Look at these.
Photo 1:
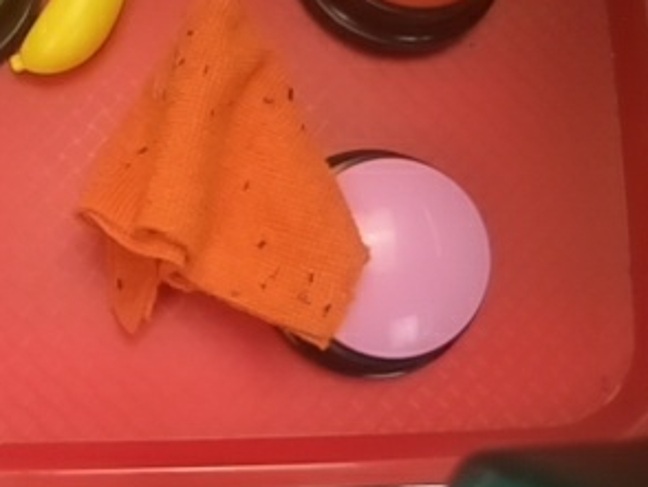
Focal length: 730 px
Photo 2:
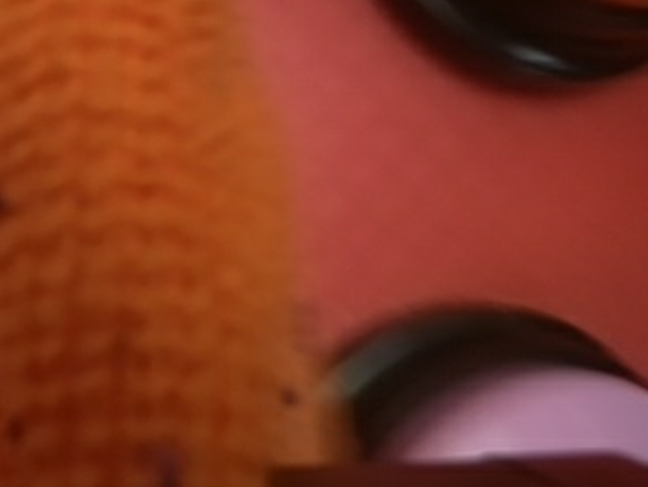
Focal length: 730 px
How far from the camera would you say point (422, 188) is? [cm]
14.9 cm.
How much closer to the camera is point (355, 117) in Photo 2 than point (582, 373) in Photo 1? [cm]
16.6 cm.
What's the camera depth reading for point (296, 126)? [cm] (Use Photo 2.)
13.9 cm.
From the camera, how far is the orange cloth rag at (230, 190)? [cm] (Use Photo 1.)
26.1 cm.
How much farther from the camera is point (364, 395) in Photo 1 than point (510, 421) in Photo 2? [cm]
17.3 cm.
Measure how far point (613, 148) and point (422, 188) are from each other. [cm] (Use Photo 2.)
4.5 cm.
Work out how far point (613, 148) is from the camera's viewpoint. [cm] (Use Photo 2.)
16.6 cm.
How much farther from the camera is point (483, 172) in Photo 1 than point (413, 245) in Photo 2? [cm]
16.5 cm.
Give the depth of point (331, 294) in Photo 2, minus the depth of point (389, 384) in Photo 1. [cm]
-15.2 cm.
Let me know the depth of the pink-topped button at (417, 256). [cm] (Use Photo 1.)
27.2 cm.
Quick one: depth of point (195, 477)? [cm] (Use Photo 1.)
25.7 cm.
